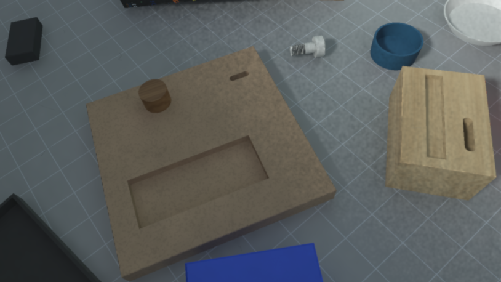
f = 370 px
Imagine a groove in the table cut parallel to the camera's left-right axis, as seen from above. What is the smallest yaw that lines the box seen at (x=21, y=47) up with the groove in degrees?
78°.
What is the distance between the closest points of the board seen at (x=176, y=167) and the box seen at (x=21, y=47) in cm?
10.2 centimeters.
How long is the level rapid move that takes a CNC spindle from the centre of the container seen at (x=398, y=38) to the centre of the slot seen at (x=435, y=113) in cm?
9.7 centimeters.
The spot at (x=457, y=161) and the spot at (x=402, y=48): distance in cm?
14.2 centimeters.
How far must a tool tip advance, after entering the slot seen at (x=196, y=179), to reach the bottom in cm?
0.8 centimeters.
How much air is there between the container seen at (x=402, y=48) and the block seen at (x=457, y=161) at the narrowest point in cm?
3.2 centimeters.
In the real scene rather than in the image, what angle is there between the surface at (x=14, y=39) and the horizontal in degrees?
0°.
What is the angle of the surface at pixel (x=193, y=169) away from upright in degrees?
90°.
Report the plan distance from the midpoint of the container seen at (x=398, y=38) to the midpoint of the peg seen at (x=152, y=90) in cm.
22.0 centimeters.
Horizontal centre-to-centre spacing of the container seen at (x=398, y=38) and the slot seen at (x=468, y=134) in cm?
11.6 centimeters.
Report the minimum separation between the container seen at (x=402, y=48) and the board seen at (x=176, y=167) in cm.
9.8 centimeters.
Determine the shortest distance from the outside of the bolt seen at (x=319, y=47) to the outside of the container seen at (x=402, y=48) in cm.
4.3 centimeters.
